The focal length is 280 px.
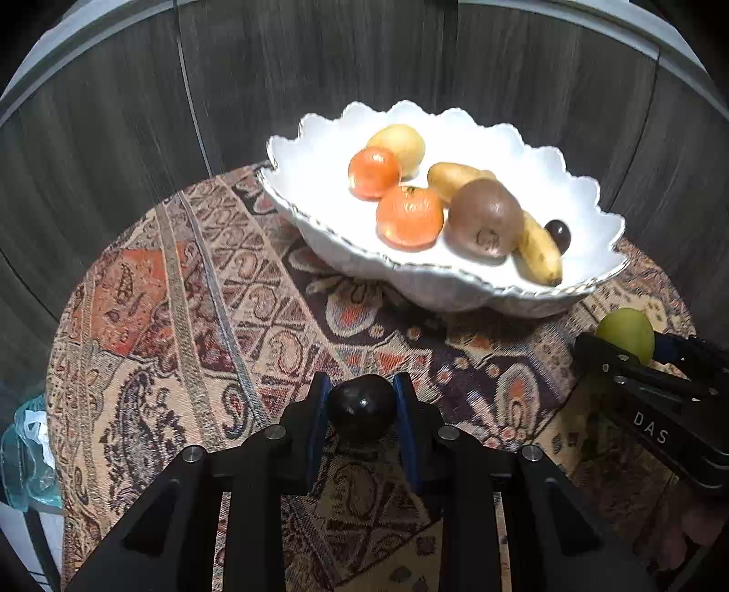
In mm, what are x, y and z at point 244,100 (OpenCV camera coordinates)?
(-161, -288, 285)

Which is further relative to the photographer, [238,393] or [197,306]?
[197,306]

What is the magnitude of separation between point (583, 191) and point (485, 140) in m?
0.13

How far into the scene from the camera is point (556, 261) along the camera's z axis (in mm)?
146

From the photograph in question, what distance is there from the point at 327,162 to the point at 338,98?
24.2cm

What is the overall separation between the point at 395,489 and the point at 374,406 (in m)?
0.05

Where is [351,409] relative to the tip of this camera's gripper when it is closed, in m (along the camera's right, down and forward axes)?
(-0.004, 0.005, -0.025)

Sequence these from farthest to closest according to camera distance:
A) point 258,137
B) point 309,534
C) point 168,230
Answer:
point 258,137, point 168,230, point 309,534

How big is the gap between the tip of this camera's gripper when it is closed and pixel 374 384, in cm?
2.1

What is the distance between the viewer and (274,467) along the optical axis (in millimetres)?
65

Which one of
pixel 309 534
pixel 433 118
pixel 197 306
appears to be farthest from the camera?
pixel 433 118

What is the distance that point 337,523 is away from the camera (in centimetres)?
9.8

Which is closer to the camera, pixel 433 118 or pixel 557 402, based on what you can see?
pixel 557 402

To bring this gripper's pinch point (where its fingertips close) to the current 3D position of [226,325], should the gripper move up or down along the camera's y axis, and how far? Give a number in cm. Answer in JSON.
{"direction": "up", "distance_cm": 2.4}

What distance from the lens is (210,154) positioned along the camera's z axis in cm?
31.6

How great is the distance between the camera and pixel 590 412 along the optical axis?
4.82 inches

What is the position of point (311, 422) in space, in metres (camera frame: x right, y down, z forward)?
(-0.016, 0.037, 0.085)

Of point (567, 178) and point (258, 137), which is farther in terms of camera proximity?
point (258, 137)

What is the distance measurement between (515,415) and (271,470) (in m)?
0.13

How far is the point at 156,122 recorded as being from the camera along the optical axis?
0.23 meters

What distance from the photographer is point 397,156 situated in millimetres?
221

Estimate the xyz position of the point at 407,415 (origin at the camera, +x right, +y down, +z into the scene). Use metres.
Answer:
(0.016, 0.036, 0.090)

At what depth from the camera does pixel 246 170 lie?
0.29 m

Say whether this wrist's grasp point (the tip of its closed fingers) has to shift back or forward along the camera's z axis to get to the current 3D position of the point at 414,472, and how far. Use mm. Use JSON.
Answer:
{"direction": "back", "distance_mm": 63}

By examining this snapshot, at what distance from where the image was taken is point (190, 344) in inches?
5.98

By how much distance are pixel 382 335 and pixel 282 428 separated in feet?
0.30

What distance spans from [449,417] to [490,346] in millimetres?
52
